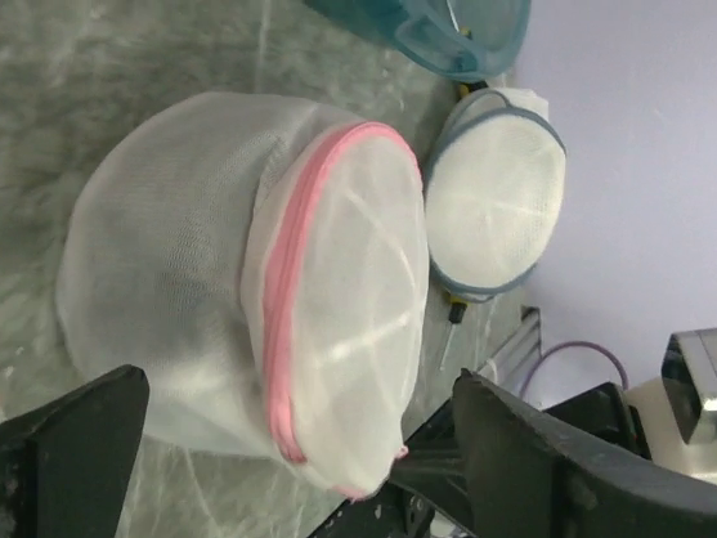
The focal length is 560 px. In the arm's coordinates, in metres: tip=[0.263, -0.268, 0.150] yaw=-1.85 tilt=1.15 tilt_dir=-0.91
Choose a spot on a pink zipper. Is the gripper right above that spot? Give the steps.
Pink zipper: pixel (286, 258)
Going straight down, the gripper lands at: (172, 358)
Offset right in the picture ≈ 0.017 m
Offset up in the picture ≈ 0.033 m
Picture right, in the arm's axes = (cos(yaw), sin(yaw)) = (cos(-1.85), sin(-1.85)) = (-0.276, -0.961)
Picture up, in the arm's axes = (-sin(yaw), cos(yaw)) = (0.961, -0.276)
Move = offset right × picture right + offset up × picture up = 0.017 × (-0.276, -0.961) + 0.033 × (0.961, -0.276) = (0.027, -0.025) m
New position = tip + move = (0.263, -0.268) + (0.027, -0.025) = (0.290, -0.293) m
Length of the move = √(0.027² + (-0.025)²) = 0.037 m
Lined up (within 0.02 m)? 0.037 ≥ 0.02, so no
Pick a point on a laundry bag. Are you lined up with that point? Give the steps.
Laundry bag: pixel (243, 279)
Going straight down, the gripper lands at: (172, 358)
Offset right in the picture ≈ 0.010 m
Offset up in the picture ≈ 0.026 m
Picture right, in the arm's axes = (cos(yaw), sin(yaw)) = (cos(-1.85), sin(-1.85)) = (-0.276, -0.961)
Picture up, in the arm's axes = (-sin(yaw), cos(yaw)) = (0.961, -0.276)
Move = offset right × picture right + offset up × picture up = 0.010 × (-0.276, -0.961) + 0.026 × (0.961, -0.276) = (0.022, -0.017) m
New position = tip + move = (0.263, -0.268) + (0.022, -0.017) = (0.285, -0.285) m
Length of the move = √(0.022² + (-0.017)²) = 0.028 m
Lined up (within 0.02 m)? 0.028 ≥ 0.02, so no
